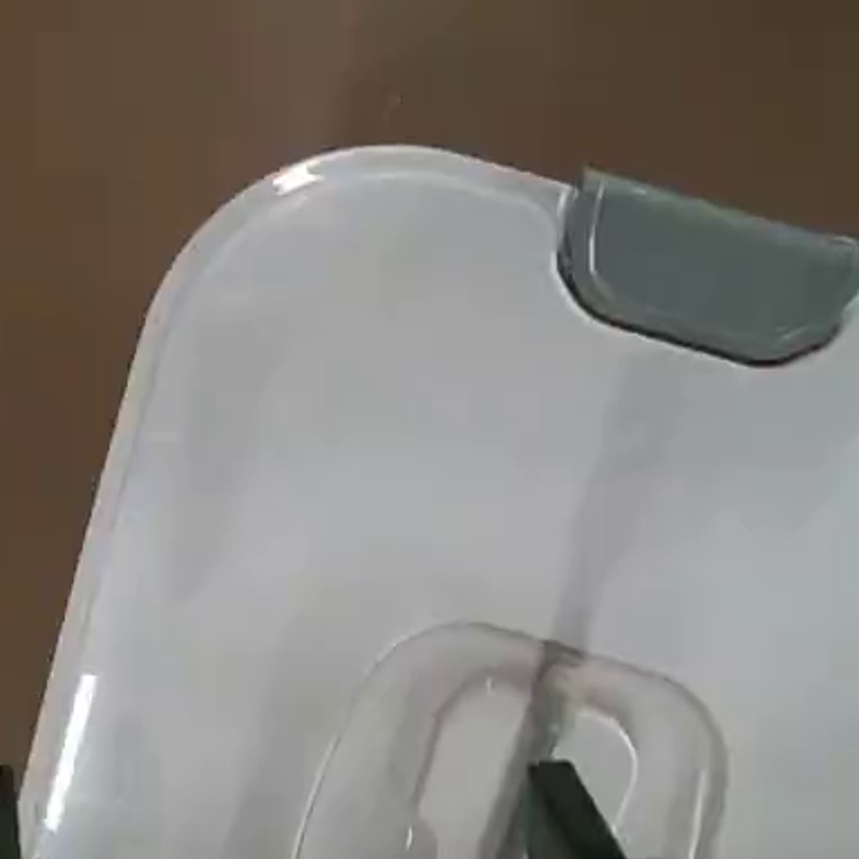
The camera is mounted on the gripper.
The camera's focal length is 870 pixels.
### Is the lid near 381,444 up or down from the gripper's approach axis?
up

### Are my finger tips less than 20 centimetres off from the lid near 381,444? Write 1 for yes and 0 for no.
1

